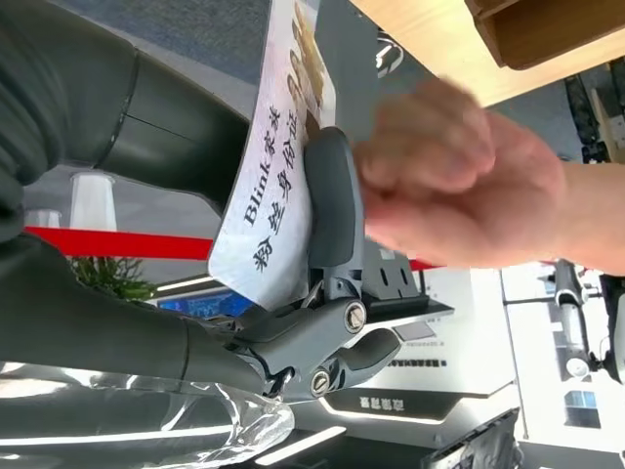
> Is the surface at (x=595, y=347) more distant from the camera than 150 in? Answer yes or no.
No
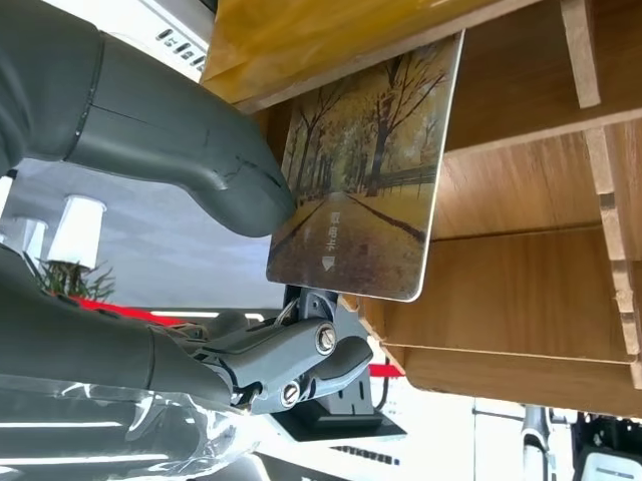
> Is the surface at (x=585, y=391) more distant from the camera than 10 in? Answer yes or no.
No
